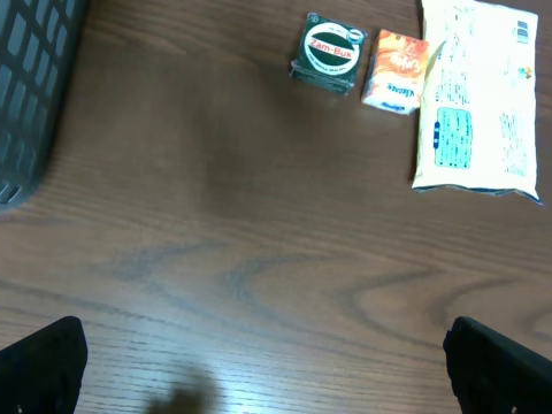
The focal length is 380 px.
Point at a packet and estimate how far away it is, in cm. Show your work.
Position in the image: (478, 99)
Opposite edges: (422, 96), (535, 102)
Span in the image = sqrt((535 - 422)**2 + (102 - 96)**2) = 113 px
Physical span ~ 11.7 cm
Distance = focal length * physical span / span in the image = 380 * 11.7 / 113 = 39.3 cm
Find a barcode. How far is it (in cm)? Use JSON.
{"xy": [521, 30], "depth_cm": 37.7}
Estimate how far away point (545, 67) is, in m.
0.418
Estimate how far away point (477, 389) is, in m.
0.079
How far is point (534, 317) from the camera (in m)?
0.377
